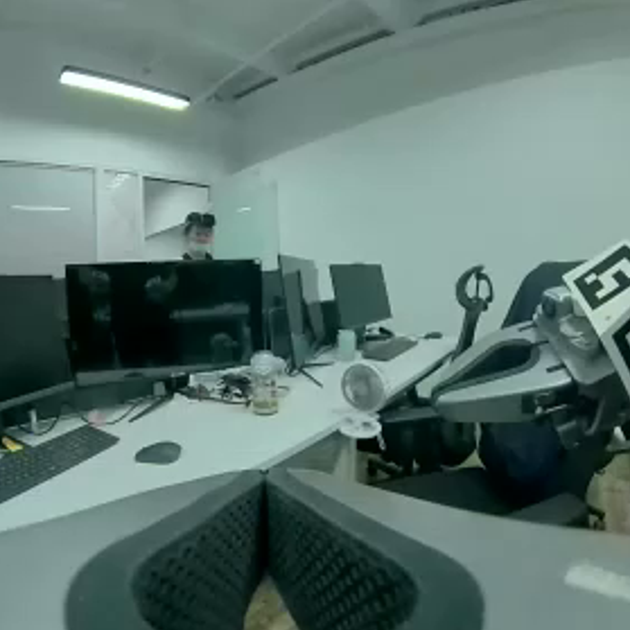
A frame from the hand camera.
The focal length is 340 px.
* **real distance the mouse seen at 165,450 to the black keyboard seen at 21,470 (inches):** 12.8
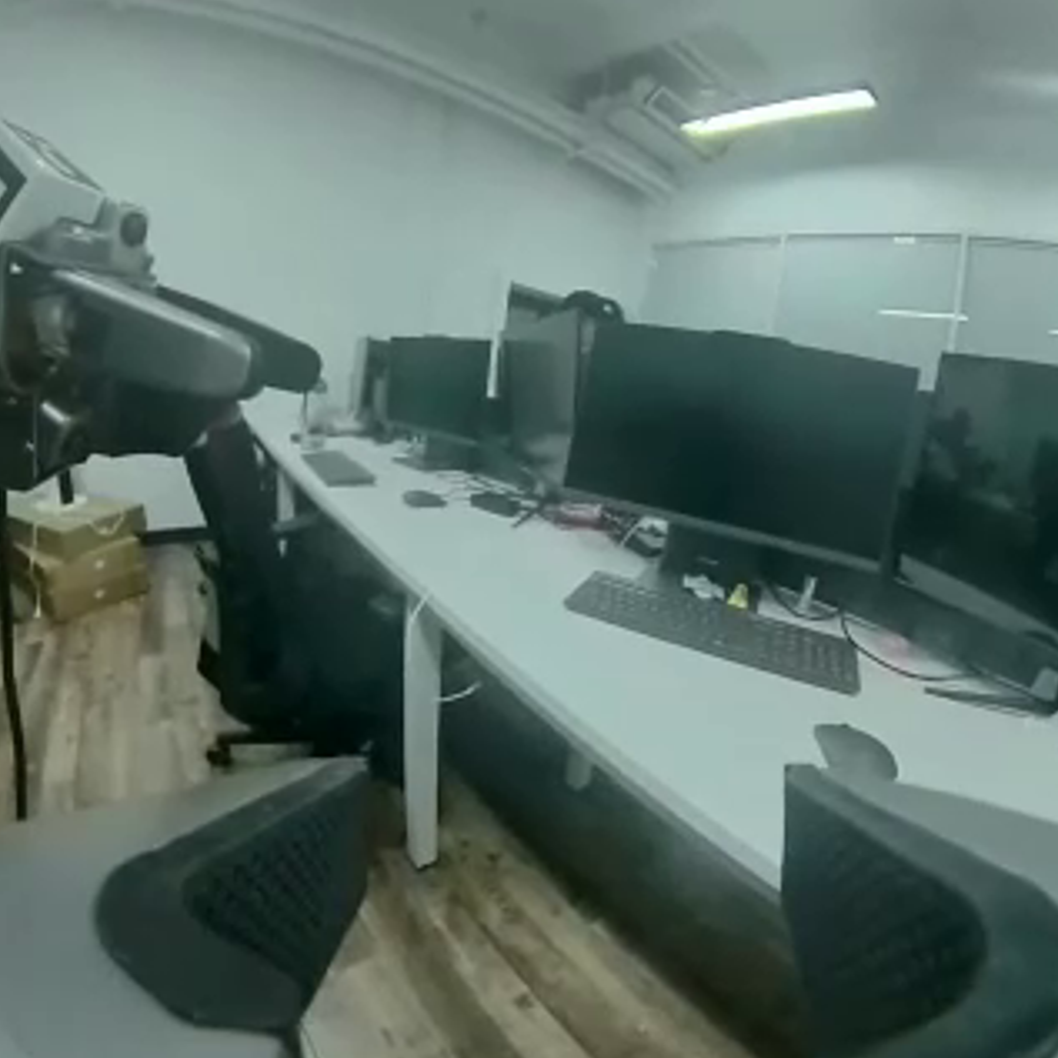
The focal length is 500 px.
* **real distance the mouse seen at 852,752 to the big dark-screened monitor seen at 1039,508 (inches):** 16.2
